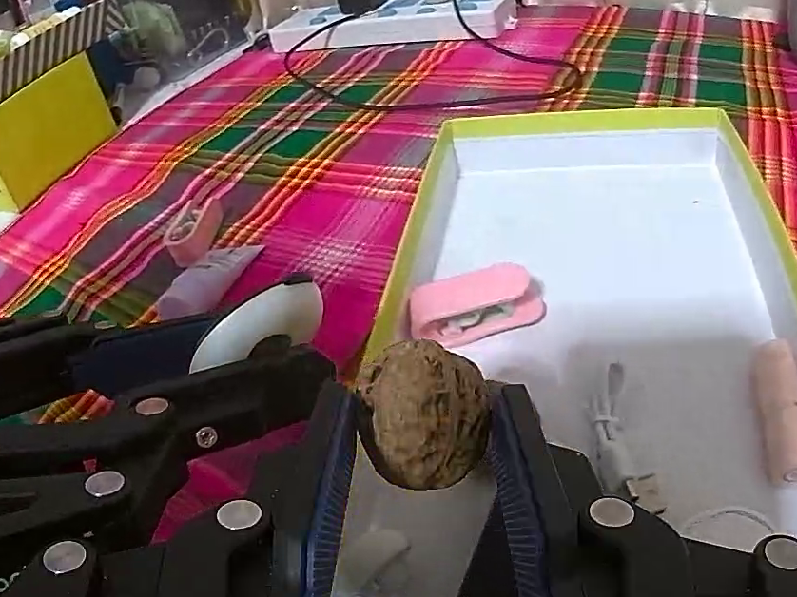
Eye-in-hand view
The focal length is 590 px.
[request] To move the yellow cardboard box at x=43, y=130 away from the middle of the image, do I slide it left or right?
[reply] left
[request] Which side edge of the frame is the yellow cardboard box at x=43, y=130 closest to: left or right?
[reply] left
